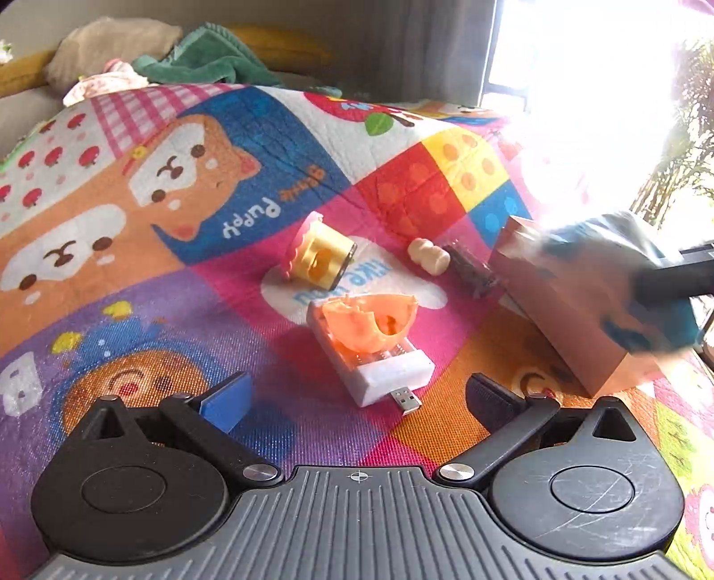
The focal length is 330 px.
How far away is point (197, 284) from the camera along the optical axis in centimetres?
23.0

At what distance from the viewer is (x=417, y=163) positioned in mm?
350

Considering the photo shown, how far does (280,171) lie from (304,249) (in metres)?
0.14

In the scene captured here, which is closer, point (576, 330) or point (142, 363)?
point (142, 363)

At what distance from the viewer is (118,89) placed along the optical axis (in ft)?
1.31

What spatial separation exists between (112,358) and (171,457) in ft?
0.45

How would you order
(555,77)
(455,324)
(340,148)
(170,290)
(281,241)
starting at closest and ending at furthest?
(170,290) < (455,324) < (281,241) < (340,148) < (555,77)

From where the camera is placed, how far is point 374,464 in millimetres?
143

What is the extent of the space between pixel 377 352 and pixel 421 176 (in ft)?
0.80

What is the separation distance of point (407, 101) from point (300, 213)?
60.3 cm

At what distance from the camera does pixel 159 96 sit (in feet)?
1.02

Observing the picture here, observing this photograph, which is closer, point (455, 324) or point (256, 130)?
point (455, 324)

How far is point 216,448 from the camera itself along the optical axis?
0.07 meters

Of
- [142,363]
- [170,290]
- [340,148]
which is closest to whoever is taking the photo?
[142,363]

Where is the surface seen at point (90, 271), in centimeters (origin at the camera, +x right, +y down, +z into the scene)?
(-22.5, -2.0, 21.3)

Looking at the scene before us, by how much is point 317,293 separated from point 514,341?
0.16 meters

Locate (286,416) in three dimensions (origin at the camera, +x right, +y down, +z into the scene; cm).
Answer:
(-3.6, 6.1, 15.7)

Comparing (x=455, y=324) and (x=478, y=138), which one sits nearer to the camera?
(x=455, y=324)

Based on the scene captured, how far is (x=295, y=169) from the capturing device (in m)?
0.33

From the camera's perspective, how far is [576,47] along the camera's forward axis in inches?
63.49

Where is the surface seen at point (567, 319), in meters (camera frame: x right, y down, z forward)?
(0.175, 0.020, 0.241)

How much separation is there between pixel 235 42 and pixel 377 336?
0.85 m

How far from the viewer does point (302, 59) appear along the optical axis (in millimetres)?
743
